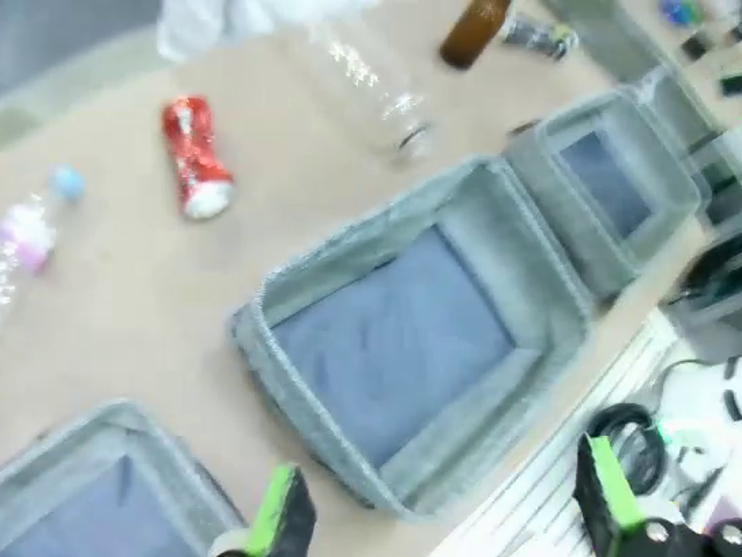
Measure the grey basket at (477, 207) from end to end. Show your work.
Actual size ≈ 22.0 cm
Opposite edges: (354, 225), (498, 461)
Size in pixels = sqrt((498 - 354)^2 + (461 - 225)^2) = 276 px
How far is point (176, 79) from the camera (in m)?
0.455
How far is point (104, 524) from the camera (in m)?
0.327
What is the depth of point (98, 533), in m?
0.322
